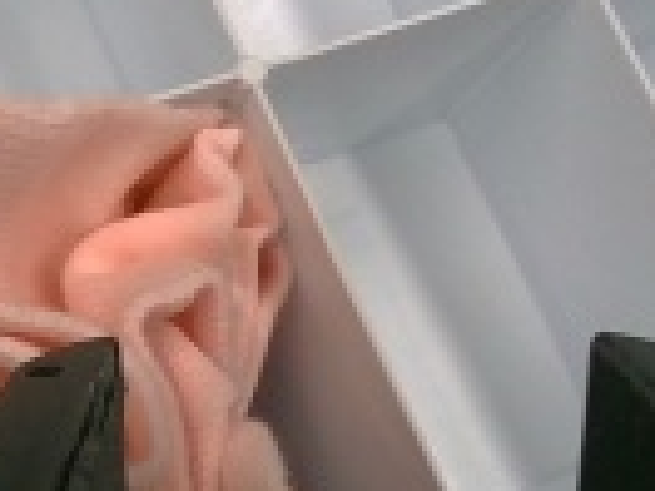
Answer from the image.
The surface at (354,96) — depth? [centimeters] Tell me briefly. Roughly 18.1 centimeters from the viewpoint.
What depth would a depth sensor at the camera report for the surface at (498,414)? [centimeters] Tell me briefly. 20.3 centimeters.
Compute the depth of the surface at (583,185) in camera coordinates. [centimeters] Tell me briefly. Maybe 18.9 centimeters.
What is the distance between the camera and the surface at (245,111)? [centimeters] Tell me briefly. I'd say 15.1 centimeters.
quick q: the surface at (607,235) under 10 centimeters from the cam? No.
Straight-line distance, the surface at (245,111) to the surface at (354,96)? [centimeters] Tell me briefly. ~3.5 centimeters
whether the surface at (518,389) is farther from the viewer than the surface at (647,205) Yes.
